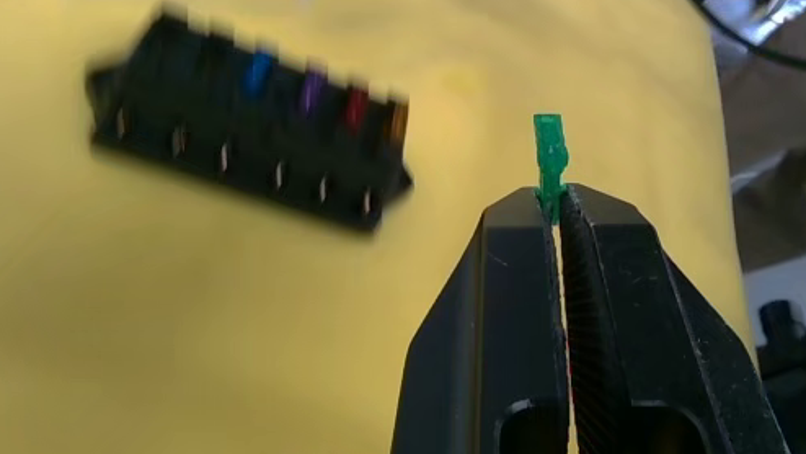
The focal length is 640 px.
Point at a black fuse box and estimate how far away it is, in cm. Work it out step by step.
Pixel: (199, 105)
Edges: (102, 67), (401, 164)
Size in the image = sqrt((401 - 102)^2 + (164 - 67)^2) = 314 px
Real size ≈ 10.4 cm
Depth = focal length * real size / size in the image = 640 * 10.4 / 314 = 21.2 cm
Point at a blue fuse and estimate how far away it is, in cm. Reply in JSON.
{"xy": [256, 72], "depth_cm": 20.9}
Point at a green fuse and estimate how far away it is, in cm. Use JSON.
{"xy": [550, 149], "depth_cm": 10.6}
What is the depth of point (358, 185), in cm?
21.7
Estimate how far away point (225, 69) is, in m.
0.207
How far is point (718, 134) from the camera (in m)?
0.430
